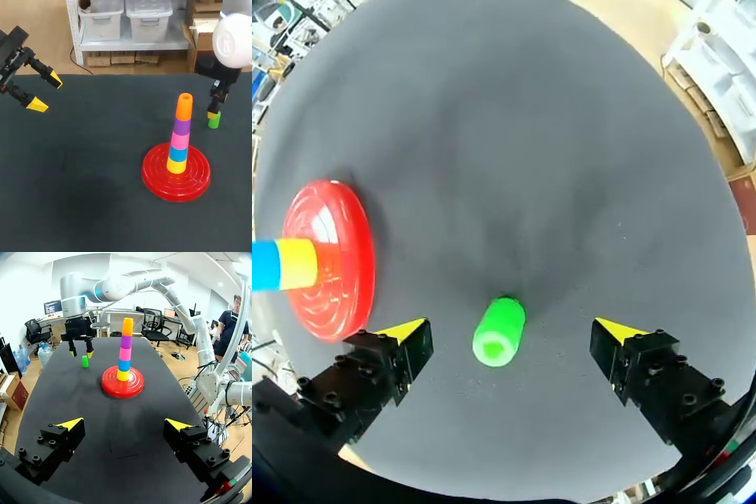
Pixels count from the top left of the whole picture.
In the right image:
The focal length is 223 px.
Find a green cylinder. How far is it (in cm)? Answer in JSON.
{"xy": [496, 332], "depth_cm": 10.8}
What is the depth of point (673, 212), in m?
0.15
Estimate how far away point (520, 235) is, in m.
0.16
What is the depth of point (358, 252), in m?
0.15
